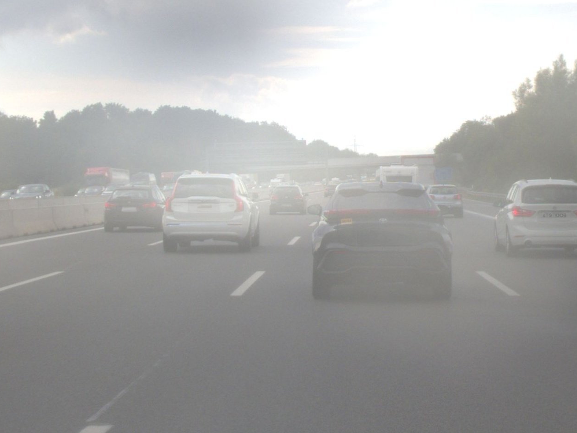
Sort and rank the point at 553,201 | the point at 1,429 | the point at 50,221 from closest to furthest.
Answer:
the point at 1,429, the point at 553,201, the point at 50,221

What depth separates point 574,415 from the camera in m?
9.96

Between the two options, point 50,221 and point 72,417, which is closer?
point 72,417

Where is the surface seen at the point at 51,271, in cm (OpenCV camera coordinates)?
(-386, 89, 2588)

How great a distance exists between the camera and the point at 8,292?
2110cm

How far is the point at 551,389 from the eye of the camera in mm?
11485

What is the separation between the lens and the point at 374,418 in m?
10.0

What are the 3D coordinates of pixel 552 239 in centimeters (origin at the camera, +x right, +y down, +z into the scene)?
(519, 45, 3089)

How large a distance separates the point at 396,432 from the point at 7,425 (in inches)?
93.8

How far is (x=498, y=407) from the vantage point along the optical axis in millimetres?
10469

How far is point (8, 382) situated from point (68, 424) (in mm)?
2233

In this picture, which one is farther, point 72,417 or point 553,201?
point 553,201

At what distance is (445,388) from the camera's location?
459 inches

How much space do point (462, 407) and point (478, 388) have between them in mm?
903

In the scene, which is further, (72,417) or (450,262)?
(450,262)

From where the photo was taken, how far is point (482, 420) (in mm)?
9915

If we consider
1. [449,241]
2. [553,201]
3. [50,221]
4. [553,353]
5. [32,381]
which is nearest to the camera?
[32,381]

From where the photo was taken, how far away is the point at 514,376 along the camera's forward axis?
1220 centimetres

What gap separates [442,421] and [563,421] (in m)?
0.75

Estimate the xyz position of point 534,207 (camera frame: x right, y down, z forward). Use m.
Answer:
(4.85, -0.19, 31.05)

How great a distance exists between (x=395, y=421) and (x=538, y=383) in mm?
2354

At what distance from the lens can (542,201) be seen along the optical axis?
3098cm

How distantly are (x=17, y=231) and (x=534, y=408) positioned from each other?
116 feet
